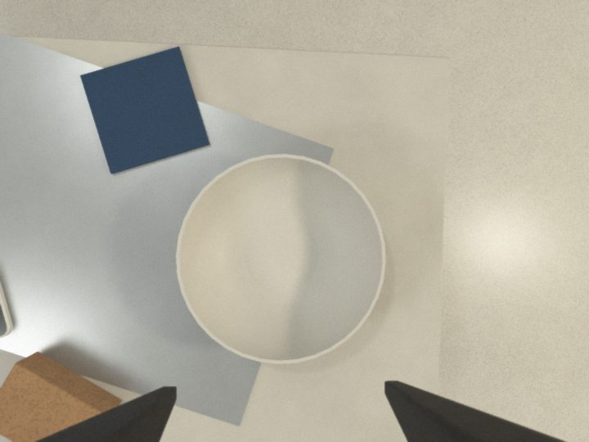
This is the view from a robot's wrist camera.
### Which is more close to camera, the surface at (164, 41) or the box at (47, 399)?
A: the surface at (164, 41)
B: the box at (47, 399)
B

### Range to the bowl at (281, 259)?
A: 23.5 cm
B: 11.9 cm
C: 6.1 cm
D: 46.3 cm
D

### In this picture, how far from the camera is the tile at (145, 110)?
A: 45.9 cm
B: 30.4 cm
A

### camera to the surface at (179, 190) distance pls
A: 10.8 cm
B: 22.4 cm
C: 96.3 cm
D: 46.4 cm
D

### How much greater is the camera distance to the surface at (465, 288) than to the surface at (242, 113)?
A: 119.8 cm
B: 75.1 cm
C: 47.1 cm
B

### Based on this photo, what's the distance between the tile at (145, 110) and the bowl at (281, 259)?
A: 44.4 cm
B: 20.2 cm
B

